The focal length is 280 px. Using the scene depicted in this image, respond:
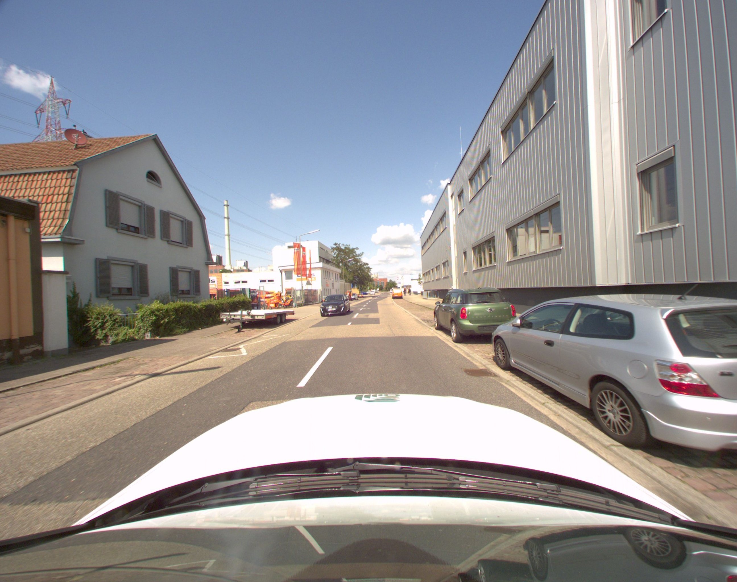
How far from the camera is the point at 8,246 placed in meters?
6.79

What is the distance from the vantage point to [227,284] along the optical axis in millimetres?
45612

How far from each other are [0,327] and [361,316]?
13.1 m

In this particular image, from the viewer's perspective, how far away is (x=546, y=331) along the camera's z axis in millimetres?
3893

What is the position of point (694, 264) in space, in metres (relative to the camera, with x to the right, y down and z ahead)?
(6.88, -0.52, 5.92)

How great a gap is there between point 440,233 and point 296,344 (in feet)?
87.1

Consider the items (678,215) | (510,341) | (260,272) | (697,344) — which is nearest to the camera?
(697,344)

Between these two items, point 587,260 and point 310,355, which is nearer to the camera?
point 310,355

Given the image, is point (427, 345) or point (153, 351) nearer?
point (427, 345)

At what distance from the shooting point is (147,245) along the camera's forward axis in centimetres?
1443

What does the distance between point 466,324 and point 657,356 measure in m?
5.22

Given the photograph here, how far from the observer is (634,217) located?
24.1 feet

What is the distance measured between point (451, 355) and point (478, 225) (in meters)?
13.6

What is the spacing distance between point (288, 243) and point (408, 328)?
64735 millimetres

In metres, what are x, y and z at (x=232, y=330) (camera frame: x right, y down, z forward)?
(-6.53, 1.88, 12.78)

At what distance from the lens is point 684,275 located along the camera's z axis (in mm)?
6180

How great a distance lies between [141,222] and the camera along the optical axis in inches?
556

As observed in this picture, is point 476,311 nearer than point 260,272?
Yes

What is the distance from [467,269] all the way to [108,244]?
21.3 meters

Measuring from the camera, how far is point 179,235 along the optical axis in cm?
1699

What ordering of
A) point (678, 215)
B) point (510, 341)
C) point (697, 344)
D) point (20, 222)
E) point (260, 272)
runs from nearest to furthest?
1. point (697, 344)
2. point (510, 341)
3. point (678, 215)
4. point (20, 222)
5. point (260, 272)

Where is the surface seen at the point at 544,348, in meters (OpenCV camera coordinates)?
(2.40, 0.82, 3.86)

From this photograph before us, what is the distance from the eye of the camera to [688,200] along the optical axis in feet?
19.6
